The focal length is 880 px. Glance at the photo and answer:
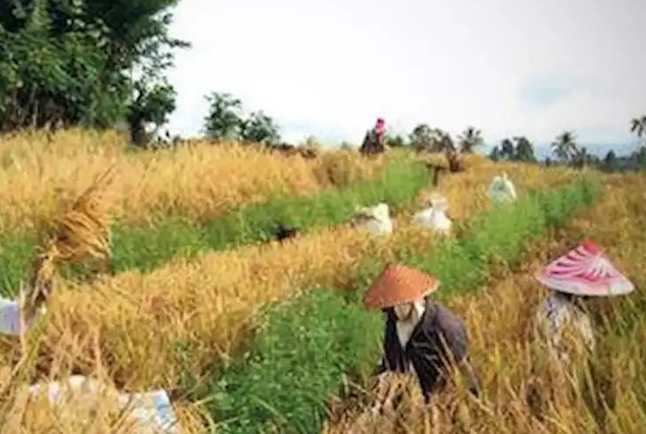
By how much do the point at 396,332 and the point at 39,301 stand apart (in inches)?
38.7

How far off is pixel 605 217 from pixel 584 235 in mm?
90

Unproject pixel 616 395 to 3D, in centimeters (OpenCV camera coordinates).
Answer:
(69, 42, 211)

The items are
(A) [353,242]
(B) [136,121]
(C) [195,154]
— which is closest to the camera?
(B) [136,121]

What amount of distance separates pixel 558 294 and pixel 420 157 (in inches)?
54.8

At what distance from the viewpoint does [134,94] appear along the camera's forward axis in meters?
2.64

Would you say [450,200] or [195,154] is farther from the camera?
[450,200]

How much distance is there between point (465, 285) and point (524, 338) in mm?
794

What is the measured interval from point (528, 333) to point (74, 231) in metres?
1.34

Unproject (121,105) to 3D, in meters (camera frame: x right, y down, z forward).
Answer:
(-0.60, -0.33, 2.61)

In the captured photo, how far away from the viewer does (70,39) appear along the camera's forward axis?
2.48 metres

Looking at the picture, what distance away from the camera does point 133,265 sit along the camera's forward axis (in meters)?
3.23

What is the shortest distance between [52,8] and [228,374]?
1.25 m

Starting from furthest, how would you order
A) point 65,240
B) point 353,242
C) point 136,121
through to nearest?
point 353,242 > point 136,121 > point 65,240

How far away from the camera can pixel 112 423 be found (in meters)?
2.02

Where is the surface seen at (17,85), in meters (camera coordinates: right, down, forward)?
(-0.87, -0.38, 2.46)

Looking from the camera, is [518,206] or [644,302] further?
[518,206]

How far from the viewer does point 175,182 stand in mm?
3286

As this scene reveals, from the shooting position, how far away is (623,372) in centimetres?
223

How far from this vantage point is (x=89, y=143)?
8.35ft

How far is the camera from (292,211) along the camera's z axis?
14.1 feet

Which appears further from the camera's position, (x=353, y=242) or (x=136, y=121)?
(x=353, y=242)

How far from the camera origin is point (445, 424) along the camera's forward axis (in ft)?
6.92
